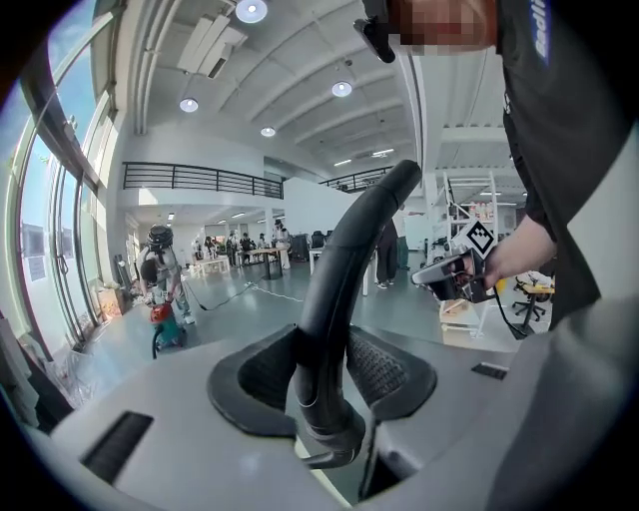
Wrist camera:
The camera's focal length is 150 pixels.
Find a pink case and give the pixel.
This image doesn't seem to have a pink case in it.

Locate a tube with one point.
column 349, row 260

